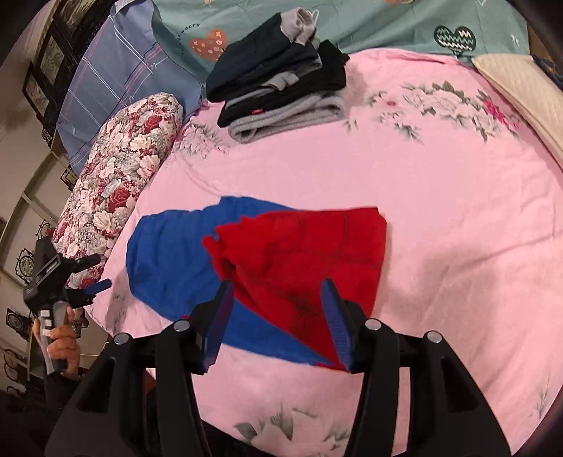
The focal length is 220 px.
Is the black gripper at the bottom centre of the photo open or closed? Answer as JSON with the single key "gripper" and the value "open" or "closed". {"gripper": "open"}
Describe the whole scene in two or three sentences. A pink sheet with a floral print is spread out, with a red piece of clothing lying on top of a blue one in the middle. Behind them is a stack of folded dark and grey clothes, with a flowery pillow to the left and a beige one at the right edge. Black gripper fingers reach in from the bottom, and a hand holds another black device at the left.
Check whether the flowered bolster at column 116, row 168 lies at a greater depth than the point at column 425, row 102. Yes.
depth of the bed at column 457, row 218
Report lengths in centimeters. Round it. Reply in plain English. Around 18 centimeters.
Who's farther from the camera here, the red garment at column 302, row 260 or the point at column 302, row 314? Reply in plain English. The red garment at column 302, row 260, it's more distant.
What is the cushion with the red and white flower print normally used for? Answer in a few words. Resting your head on
